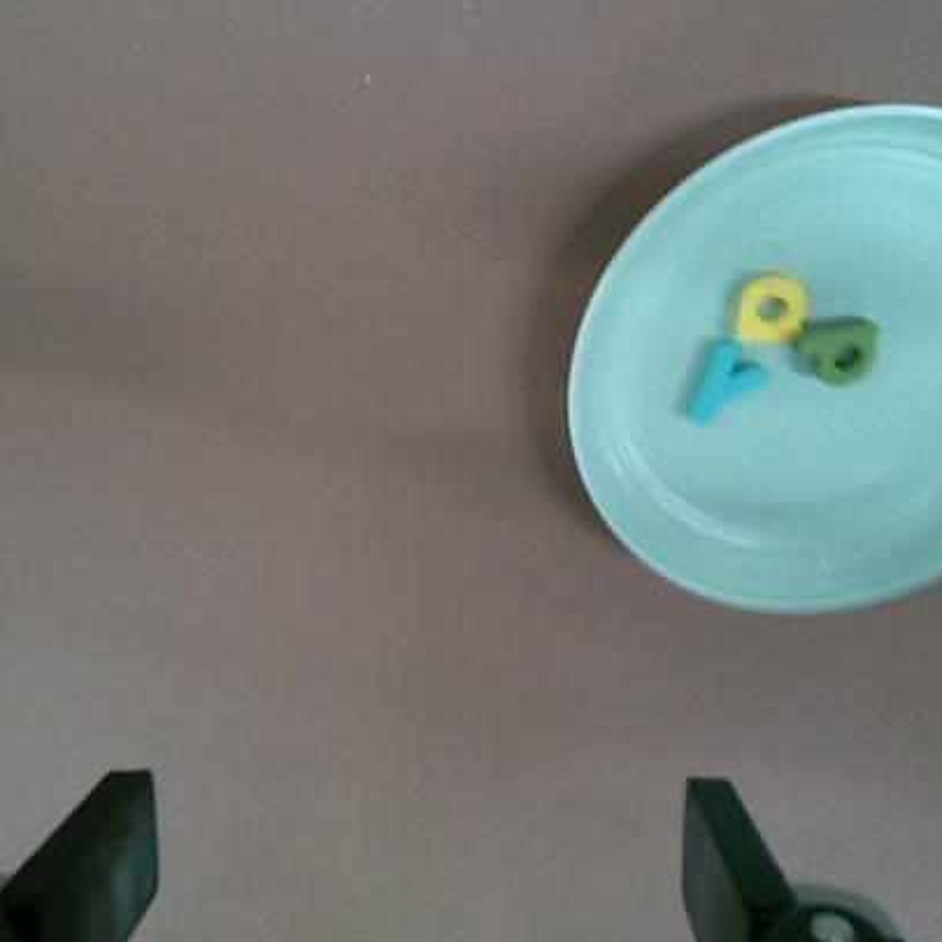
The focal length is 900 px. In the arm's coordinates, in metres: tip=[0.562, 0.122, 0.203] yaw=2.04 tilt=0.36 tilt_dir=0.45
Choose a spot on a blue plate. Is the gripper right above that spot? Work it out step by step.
Blue plate: at (929, 222)
Where the gripper would land: (454, 371)
Gap right in the picture: about 0.170 m
Gap up in the picture: about 0.057 m
Picture right, in the arm's axes = (cos(yaw), sin(yaw)) = (cos(2.04), sin(2.04)) = (-0.452, 0.892)
Picture up, in the arm's axes = (-sin(yaw), cos(yaw)) = (-0.892, -0.452)
Move = gap right * picture right + gap up * picture up = 0.170 * (-0.452, 0.892) + 0.057 * (-0.892, -0.452) = (-0.128, 0.126) m
Goal = tip + move = (0.562, 0.122) + (-0.128, 0.126) = (0.434, 0.248) m
Distance to move = sqrt((-0.128)^2 + 0.126^2) = 0.180 m
Lined up (within 0.02 m)? 0.180 >= 0.02, so no
